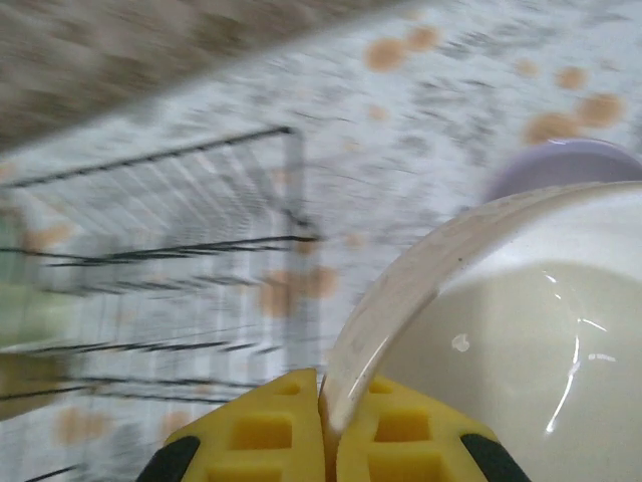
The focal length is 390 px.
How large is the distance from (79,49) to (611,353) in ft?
1.878

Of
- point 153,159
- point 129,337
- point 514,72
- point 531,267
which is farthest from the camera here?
point 153,159

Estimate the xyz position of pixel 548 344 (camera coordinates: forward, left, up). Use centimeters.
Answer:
(12.5, -7.2, -3.3)

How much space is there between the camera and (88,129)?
1.753 ft

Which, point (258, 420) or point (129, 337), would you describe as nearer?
point (258, 420)

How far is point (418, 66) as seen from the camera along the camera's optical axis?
391 millimetres

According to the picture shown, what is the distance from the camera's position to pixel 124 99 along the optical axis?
0.546m

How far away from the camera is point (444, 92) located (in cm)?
37.5

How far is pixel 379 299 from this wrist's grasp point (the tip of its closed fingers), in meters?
0.029

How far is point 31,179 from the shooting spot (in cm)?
55.0

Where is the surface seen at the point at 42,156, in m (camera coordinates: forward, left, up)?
(0.554, 0.403, 0.121)

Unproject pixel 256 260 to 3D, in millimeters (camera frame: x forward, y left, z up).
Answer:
(402, 69, -20)

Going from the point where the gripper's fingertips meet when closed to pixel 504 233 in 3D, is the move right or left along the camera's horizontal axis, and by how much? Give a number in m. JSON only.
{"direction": "right", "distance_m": 0.030}

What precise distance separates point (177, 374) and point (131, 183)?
0.789ft

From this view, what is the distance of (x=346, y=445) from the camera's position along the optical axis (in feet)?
0.197

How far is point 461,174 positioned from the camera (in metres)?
0.352

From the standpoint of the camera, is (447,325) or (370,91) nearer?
(447,325)

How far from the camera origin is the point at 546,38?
0.354 metres

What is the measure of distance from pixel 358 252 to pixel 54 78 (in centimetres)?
46.0

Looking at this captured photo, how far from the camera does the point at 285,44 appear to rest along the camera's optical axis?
470mm

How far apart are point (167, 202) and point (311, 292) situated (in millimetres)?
213

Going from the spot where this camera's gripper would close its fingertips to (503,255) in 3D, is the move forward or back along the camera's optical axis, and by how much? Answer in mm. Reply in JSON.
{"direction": "forward", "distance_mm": 19}

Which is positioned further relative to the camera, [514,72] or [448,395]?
[514,72]

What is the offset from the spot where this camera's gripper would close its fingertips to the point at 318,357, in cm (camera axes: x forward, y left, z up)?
(26.5, 0.6, -7.2)

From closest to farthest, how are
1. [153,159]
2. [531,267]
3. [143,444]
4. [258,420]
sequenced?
[258,420], [531,267], [143,444], [153,159]

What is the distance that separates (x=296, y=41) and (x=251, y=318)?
1.069 feet

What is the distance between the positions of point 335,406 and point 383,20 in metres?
0.446
